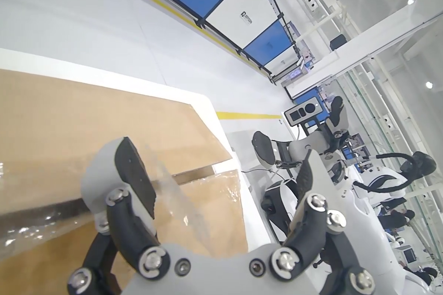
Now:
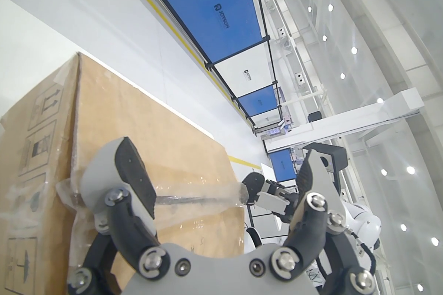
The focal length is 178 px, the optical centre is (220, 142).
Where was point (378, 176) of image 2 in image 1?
[423, 90]
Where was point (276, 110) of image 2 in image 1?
[291, 48]
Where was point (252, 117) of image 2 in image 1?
[266, 65]
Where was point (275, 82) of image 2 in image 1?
[281, 15]
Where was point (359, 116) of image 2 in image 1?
[389, 26]
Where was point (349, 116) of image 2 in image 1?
[378, 30]
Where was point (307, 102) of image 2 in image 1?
[325, 28]
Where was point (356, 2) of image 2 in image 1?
out of view
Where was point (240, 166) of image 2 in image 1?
[264, 121]
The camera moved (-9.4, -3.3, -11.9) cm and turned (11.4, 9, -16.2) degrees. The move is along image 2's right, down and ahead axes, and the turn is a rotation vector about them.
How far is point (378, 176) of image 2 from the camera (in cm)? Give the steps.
In image 1: (423, 90)
Lens distortion: too large to triangulate
Depth ≈ 759.0 cm
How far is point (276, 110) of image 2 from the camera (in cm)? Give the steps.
In image 1: (291, 48)
Lens distortion: small
With the camera's turn undone = (291, 48) rotated by (-11.4, -9, 16.2) degrees = (273, 109)
Parallax in x = 273 - 276 = -3 px, too small to triangulate
Depth ≈ 568.1 cm
